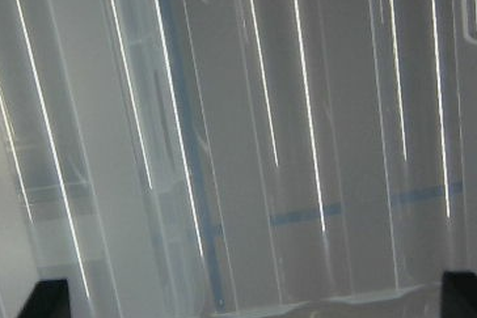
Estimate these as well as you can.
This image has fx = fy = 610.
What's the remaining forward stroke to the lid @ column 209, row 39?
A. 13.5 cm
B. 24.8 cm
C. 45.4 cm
A
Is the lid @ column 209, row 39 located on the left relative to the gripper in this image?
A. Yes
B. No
A
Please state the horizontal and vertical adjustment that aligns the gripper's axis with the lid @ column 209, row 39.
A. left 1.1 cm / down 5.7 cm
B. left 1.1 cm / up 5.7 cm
B
